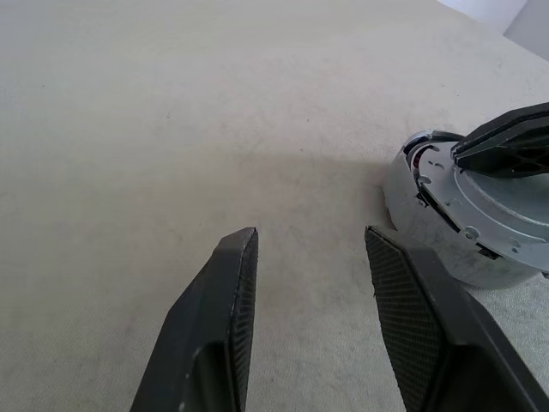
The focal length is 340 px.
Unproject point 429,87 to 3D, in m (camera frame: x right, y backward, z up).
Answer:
(0.146, -0.312, 0.115)

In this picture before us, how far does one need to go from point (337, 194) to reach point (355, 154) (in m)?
0.042

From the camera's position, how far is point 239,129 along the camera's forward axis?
0.215m

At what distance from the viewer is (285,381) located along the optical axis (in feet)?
0.403

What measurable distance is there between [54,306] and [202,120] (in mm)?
134

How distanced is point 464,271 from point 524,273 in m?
0.023

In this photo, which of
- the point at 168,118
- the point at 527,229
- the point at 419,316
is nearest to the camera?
the point at 419,316

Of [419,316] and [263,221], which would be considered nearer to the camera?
[419,316]

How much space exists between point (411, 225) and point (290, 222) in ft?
0.197

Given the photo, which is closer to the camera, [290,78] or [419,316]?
[419,316]

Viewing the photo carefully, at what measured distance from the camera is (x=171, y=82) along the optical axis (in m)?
0.235

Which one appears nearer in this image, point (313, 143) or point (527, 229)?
point (527, 229)

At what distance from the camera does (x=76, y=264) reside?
0.452ft

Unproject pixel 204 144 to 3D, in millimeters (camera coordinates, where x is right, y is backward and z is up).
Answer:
(-41, -201, 39)

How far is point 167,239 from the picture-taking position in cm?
15.5

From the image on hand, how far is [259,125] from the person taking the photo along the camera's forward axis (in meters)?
0.221

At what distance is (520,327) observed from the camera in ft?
0.518

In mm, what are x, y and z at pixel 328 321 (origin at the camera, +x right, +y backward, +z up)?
(23, -141, -47)

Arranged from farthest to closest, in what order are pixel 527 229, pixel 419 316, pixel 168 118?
pixel 168 118, pixel 527 229, pixel 419 316

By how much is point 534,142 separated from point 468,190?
3.2 cm

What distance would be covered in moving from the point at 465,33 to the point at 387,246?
48.6cm

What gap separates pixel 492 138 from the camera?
6.05 inches

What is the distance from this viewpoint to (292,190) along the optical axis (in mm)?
189
